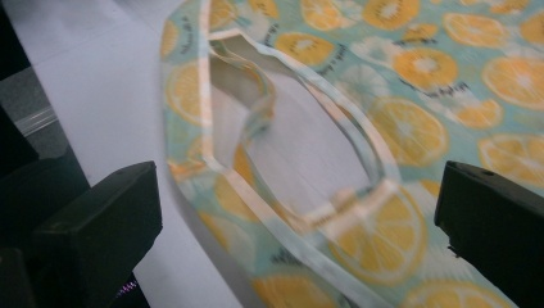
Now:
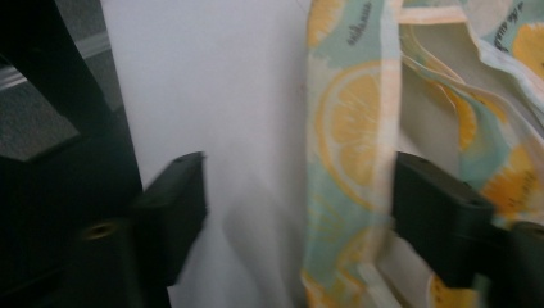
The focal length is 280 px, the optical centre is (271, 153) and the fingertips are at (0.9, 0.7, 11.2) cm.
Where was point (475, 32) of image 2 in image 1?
[252, 39]
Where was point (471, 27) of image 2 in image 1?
[248, 37]
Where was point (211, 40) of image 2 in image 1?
[113, 75]
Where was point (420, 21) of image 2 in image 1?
[220, 37]
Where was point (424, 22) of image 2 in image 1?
[222, 38]
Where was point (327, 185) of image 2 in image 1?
[175, 117]
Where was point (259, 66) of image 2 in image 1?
[146, 82]
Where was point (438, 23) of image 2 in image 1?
[229, 37]
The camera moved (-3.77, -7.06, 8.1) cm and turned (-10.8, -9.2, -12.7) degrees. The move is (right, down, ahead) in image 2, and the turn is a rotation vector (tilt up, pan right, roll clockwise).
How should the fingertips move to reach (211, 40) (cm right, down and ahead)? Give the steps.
In image 1: (113, 75)
Lens distortion: small
With the camera's turn undone = (113, 75) rotated by (10.8, 9.2, 12.7) degrees = (184, -7)
Shift in y = -7 - 40 = -47 px
Pixels from centre = -7 - 153 = -160 px
Depth = (focal length * move down - pixels from centre * move ahead) / shift = (280 * (-7.06) - (-160) * 8.1) / (-47) = (-1976.8 - (-1296)) / (-47) = -680.8 / (-47) = 14.5 cm
Right of the camera = (x - centre x) * depth / focal length = (211 - 271) * 14.5 / 280 = -3.1 cm
Down from the camera = (y - centre y) * depth / focal length = (40 - 153) * 14.5 / 280 = -5.9 cm
Offset = (right, down, depth) - fingertips = (-3.1, -5.9, 14.5) - (0.9, 0.7, 11.2) = (-4.0, -6.6, 3.3) cm
Is that point where the fingertips would close? no
